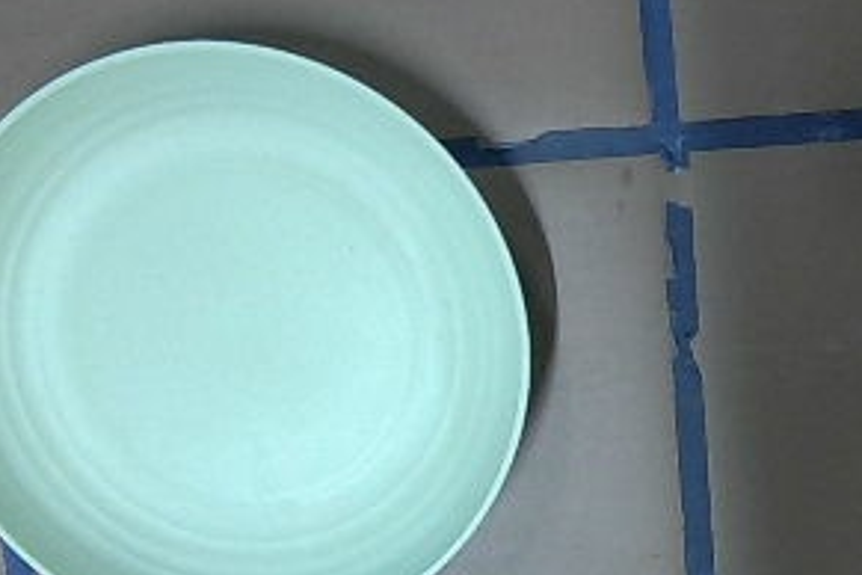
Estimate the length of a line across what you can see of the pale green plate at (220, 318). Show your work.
Actual size ≈ 19.8 cm
Opposite edges: (29, 561), (417, 124)
Apparent size = sqrt((417 - 29)^2 + (561 - 124)^2) = 584 px
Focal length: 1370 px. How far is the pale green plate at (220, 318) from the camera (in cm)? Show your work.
Depth = focal length * actual size / apparent size = 1370 * 19.8 / 584 = 46.4 cm
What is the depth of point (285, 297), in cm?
46.4
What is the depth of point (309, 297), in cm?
46.4
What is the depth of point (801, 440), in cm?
47.1
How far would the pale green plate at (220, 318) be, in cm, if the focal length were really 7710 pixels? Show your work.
Depth = focal length * actual size / apparent size = 7710 * 19.8 / 584 = 261.4 cm
